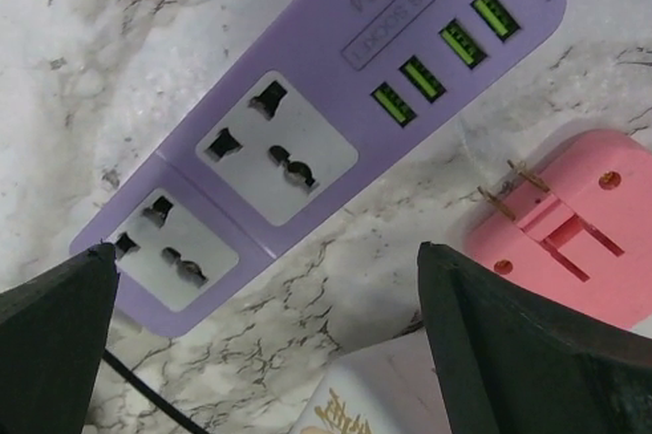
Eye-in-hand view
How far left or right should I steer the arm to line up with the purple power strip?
Right 1.2 cm.
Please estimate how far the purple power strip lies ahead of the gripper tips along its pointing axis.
2.3 cm.
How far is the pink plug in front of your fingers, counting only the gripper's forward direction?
1.0 cm.
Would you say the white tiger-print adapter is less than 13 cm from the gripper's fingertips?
Yes.
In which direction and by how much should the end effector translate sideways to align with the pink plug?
Right 9.5 cm.
